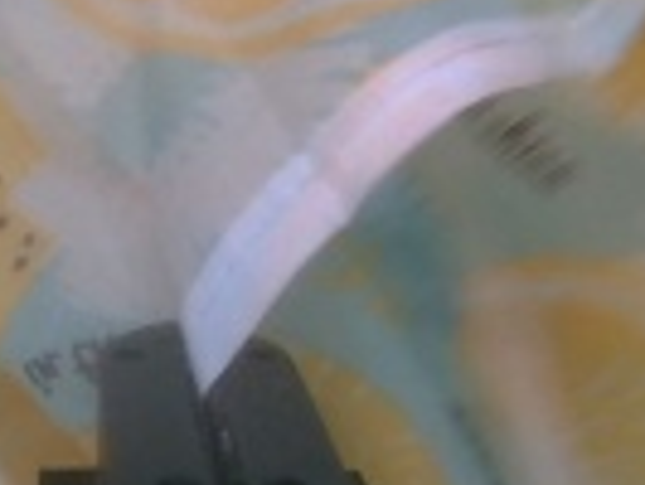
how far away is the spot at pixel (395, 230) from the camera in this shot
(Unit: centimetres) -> about 15 cm
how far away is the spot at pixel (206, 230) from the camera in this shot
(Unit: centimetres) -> about 13 cm
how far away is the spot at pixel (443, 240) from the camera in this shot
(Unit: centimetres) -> about 15 cm
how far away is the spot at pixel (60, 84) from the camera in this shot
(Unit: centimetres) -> about 14 cm
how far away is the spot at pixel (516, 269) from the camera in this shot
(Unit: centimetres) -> about 15 cm
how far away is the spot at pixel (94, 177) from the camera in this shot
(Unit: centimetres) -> about 13 cm
